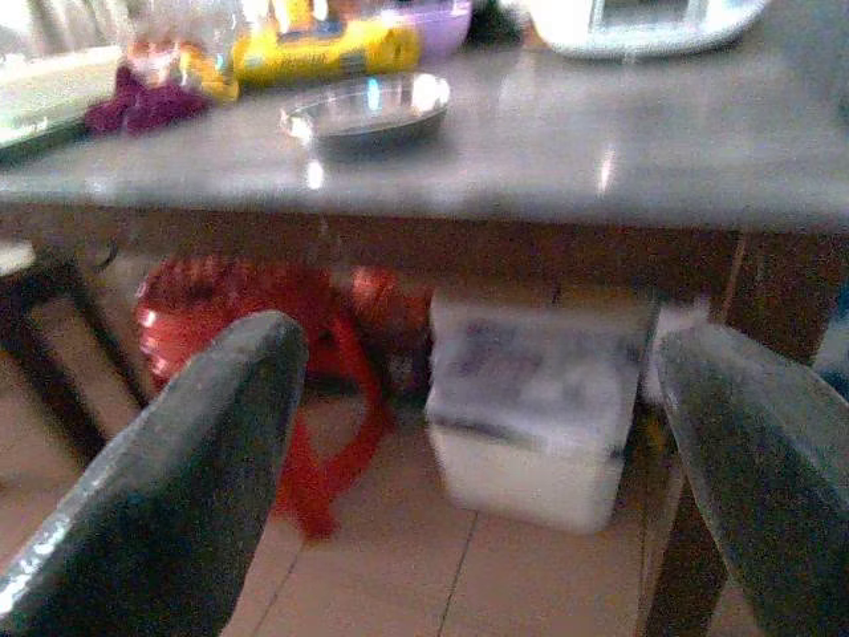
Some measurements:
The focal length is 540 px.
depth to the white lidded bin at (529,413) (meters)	0.81
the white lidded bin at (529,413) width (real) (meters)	0.31
